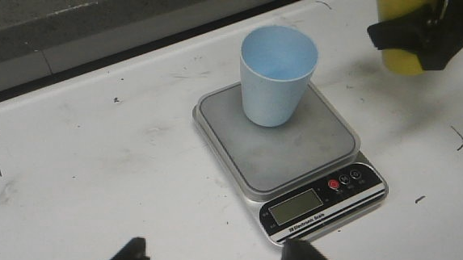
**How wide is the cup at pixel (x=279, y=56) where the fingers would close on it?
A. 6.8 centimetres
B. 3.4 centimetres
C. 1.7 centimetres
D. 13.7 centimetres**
A

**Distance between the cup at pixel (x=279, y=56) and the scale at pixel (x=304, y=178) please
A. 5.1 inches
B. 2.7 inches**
A

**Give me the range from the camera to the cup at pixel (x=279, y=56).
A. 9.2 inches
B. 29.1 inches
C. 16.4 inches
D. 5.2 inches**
C

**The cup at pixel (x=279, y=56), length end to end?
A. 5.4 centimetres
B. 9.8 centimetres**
B

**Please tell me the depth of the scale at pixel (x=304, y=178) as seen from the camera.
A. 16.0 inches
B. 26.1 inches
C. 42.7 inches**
A

